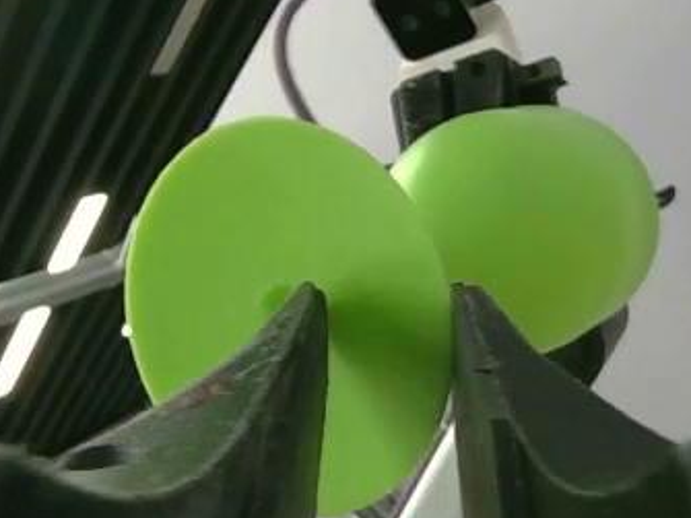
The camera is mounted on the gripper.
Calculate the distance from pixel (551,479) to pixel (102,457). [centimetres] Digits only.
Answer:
4
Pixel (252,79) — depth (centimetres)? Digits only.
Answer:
90
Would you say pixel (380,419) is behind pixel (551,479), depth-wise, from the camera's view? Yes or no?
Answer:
Yes
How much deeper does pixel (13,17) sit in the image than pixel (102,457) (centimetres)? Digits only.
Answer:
209
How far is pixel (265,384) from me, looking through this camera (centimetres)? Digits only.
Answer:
10
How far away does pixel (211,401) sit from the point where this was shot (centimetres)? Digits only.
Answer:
9
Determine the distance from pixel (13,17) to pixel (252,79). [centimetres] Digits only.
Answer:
154
